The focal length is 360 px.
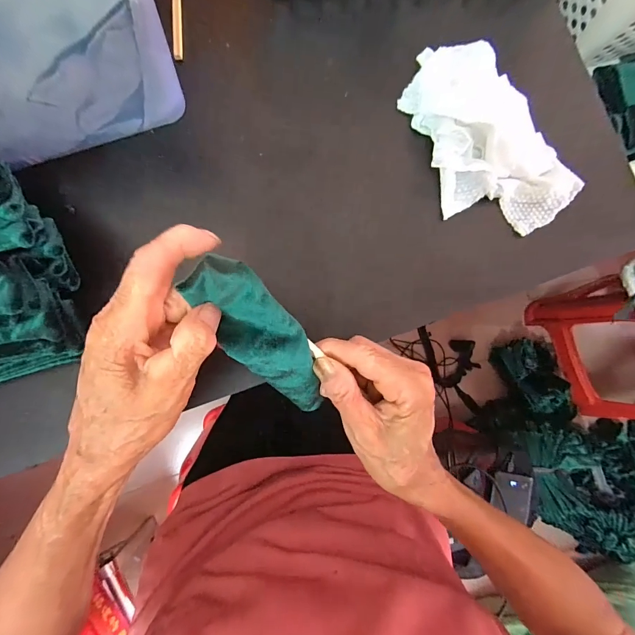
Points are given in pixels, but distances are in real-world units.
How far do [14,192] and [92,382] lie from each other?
0.428ft

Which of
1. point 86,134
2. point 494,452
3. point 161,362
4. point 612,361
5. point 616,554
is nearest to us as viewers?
point 161,362

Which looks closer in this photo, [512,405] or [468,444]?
[468,444]

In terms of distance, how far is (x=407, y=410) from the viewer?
0.743 feet

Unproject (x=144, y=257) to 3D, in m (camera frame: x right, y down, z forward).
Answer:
(-0.088, -0.031, 0.181)

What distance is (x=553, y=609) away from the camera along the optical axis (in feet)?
0.878

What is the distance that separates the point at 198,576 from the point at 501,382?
3.070ft

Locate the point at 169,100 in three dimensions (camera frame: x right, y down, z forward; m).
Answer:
(-0.112, -0.164, 0.269)

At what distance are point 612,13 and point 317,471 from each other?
1.799 feet

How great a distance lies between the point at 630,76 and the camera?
36.6 cm

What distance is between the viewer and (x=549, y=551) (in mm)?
282

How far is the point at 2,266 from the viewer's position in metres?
0.215

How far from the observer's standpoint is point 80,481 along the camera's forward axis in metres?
0.188

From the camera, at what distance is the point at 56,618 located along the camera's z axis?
0.225 metres

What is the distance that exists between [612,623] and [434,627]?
15.7 cm

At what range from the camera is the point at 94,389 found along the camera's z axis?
0.175 metres

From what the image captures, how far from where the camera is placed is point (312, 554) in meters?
0.306

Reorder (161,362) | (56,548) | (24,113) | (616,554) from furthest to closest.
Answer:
1. (616,554)
2. (24,113)
3. (56,548)
4. (161,362)

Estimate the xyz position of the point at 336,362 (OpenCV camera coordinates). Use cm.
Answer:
(1.3, 3.0, 23.3)

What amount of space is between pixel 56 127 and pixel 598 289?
1.114 m

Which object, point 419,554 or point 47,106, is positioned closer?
point 47,106

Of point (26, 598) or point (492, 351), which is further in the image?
point (492, 351)

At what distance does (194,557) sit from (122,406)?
240 mm
